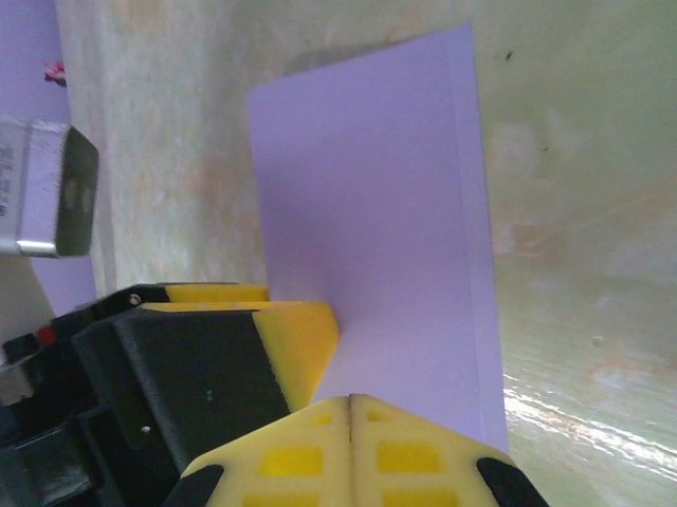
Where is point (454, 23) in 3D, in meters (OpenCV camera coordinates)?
(0.034, -0.069, 0.122)

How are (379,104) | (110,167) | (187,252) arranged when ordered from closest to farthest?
1. (379,104)
2. (187,252)
3. (110,167)

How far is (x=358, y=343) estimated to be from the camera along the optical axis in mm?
175

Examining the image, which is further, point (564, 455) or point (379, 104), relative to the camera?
point (379, 104)

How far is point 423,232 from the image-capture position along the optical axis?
0.464 ft

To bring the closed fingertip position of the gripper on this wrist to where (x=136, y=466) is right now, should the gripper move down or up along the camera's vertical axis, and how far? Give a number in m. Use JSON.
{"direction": "down", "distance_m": 0.022}

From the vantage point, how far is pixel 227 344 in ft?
0.381

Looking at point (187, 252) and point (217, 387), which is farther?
point (187, 252)

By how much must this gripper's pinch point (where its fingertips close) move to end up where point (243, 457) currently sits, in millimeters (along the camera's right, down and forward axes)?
(-17, -4, -27)

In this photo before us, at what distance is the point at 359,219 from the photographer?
0.164 metres

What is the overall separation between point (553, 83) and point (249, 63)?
0.153 meters

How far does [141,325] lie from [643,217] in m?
0.126

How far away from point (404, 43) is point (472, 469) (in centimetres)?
12.7

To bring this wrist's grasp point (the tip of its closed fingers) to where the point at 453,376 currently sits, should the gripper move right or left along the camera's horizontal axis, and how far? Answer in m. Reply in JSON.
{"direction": "right", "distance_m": 0.037}

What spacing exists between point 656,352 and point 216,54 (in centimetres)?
24.0

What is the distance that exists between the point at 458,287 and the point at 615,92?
0.222 feet

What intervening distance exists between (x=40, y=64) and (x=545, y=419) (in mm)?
737

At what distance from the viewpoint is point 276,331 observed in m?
0.127

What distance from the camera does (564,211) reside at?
0.351 ft

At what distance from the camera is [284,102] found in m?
0.190

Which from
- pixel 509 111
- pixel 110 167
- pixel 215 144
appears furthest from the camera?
pixel 110 167

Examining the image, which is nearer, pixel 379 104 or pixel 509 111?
pixel 509 111

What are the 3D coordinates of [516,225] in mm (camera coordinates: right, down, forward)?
(50, -8, 117)

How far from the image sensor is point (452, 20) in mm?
123

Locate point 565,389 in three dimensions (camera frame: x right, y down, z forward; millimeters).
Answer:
(62, 37, 113)

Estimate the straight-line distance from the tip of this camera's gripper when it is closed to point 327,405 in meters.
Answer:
0.010

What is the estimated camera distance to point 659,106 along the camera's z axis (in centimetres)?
8.9
